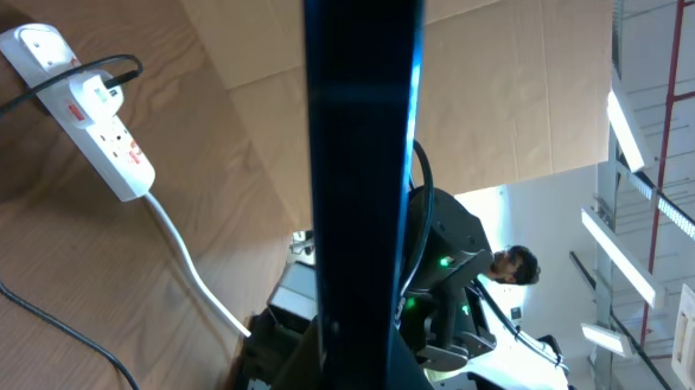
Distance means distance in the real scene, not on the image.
Prompt: Distance from point (146, 210) to point (667, 12)? No need to be exact.
Response: They're about 3.4 metres apart.

Prompt: Tell me the distance between the camera and point (195, 371). No need to be exact.
Response: Somewhere near 0.5 metres.

Prompt: Estimate depth: point (667, 12). No need to be exact.
Response: It's about 2.6 metres away.

